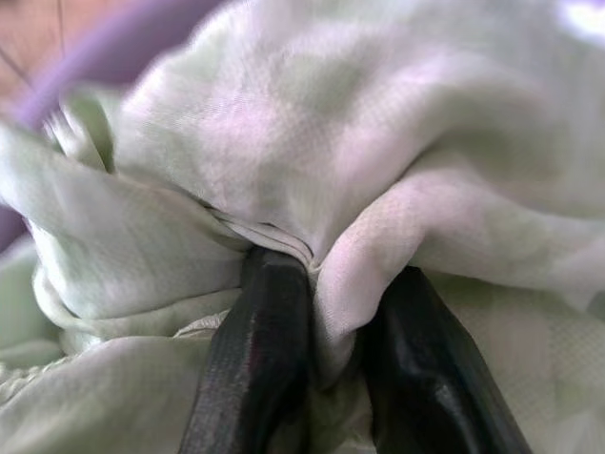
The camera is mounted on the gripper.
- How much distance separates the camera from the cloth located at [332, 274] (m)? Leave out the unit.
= 0.063
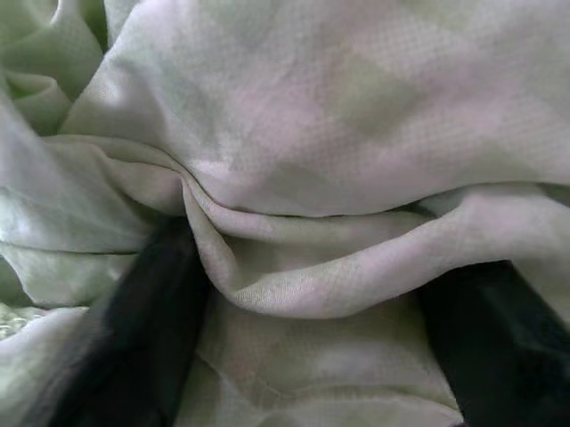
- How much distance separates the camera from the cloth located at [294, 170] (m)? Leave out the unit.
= 0.066
